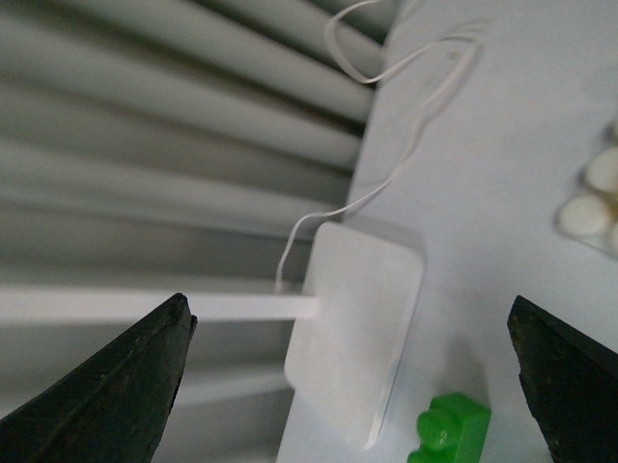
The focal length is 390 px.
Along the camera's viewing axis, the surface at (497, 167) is 317 millimeters out.
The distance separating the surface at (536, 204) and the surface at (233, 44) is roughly 328 millimeters.
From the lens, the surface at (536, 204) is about 290 millimeters away.
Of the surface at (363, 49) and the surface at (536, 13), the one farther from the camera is the surface at (363, 49).
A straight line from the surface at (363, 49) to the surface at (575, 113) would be 255 millimeters long.
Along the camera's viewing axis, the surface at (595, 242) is 258 millimeters out.
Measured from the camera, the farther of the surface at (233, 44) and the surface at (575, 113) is the surface at (233, 44).
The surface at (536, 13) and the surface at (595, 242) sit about 188 millimeters from each other.
